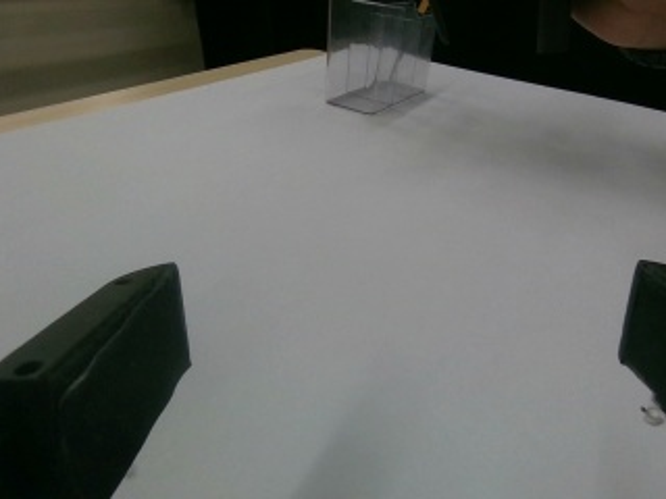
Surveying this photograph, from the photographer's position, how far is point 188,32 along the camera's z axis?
5.660ft

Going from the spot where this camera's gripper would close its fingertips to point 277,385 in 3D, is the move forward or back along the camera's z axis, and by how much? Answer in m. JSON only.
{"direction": "forward", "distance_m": 0.070}

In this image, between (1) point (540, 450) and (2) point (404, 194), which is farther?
(2) point (404, 194)

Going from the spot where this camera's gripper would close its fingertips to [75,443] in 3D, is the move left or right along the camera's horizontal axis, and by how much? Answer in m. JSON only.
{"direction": "left", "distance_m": 0.050}

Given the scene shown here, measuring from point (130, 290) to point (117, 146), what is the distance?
31.9 centimetres

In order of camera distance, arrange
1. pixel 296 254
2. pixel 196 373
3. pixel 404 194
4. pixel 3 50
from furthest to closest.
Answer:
pixel 3 50, pixel 404 194, pixel 296 254, pixel 196 373

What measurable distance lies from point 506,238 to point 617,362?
10.3cm

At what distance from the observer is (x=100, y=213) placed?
28.0 cm

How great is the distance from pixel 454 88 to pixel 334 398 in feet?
1.54

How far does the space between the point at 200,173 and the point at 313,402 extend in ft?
0.69

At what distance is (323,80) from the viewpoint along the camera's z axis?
538 millimetres

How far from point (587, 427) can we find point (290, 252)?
16.6 centimetres

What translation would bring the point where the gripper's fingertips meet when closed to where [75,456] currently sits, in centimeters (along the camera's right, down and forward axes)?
(-5.0, 2.0, -5.2)

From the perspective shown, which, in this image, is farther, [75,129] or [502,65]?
[502,65]

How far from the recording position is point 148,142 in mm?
368

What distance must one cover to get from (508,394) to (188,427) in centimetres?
12.7

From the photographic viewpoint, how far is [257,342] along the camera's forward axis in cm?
20.0

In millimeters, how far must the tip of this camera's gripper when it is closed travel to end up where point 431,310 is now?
117

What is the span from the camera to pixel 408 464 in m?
0.16

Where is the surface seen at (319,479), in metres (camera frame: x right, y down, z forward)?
(-0.004, 0.077, 0.152)

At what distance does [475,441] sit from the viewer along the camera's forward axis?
166 millimetres

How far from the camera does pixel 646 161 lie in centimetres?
39.6

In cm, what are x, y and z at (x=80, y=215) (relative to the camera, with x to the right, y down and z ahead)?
(-15.0, -2.0, 27.7)

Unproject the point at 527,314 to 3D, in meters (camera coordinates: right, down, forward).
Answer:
(0.099, 0.033, 0.224)

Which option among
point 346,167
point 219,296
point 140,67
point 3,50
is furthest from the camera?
point 140,67

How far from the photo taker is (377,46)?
0.42 metres

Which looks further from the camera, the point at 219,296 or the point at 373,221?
the point at 373,221
